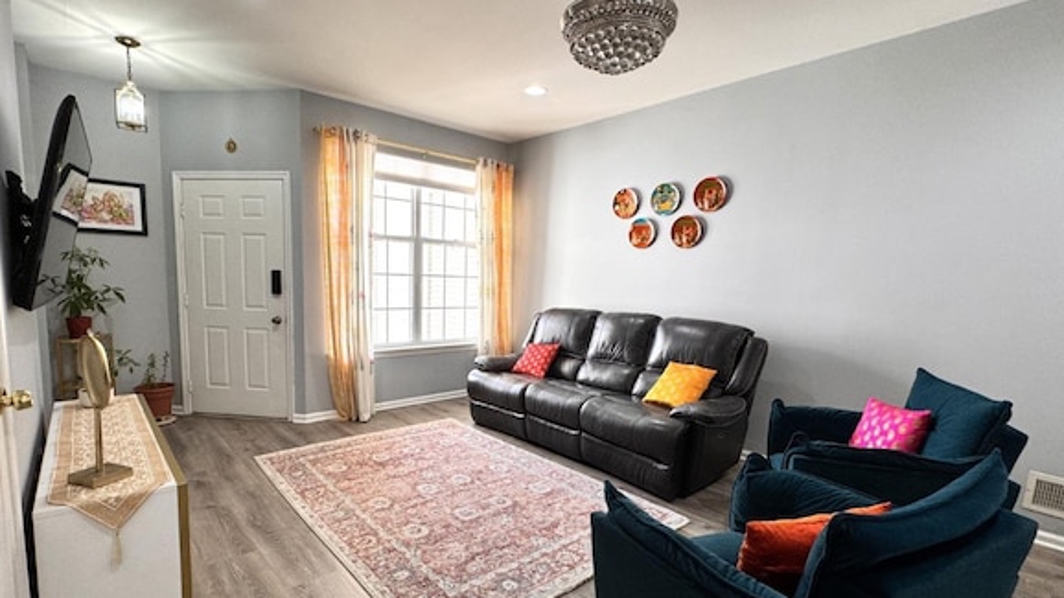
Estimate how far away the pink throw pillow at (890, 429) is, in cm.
213.1
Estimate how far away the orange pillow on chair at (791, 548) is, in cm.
116.8
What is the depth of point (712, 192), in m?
3.686
